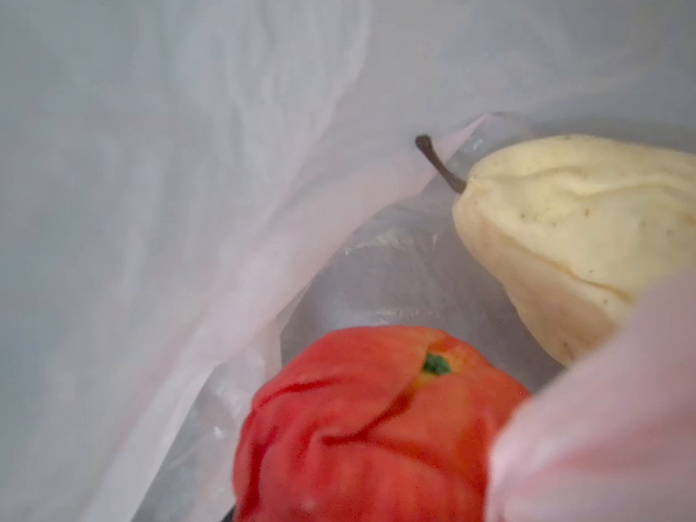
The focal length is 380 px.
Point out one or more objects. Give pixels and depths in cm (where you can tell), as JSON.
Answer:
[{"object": "creased red fruit", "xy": [372, 462]}, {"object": "cream pear-shaped fruit", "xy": [604, 224], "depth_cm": 8.8}]

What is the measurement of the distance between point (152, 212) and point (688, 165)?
241 mm

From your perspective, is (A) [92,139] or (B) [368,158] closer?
(B) [368,158]

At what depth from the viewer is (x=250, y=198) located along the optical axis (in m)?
0.201

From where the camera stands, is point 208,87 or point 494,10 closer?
point 494,10

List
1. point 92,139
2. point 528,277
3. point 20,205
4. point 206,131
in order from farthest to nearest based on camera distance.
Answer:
point 20,205
point 92,139
point 206,131
point 528,277

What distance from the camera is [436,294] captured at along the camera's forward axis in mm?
156

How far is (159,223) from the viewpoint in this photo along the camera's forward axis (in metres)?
0.225

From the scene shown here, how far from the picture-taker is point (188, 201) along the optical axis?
0.218 meters

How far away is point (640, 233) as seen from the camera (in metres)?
0.085

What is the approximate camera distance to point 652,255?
0.084 meters

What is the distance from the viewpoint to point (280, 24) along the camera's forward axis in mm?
202

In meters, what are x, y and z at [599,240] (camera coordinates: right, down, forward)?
(0.064, -0.005, 0.088)

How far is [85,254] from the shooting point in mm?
249

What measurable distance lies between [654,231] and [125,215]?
0.254 m

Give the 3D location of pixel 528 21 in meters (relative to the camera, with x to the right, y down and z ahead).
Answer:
(0.073, -0.090, 0.150)

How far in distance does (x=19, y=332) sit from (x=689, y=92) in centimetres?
37.6

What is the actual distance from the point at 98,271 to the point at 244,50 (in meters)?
0.147
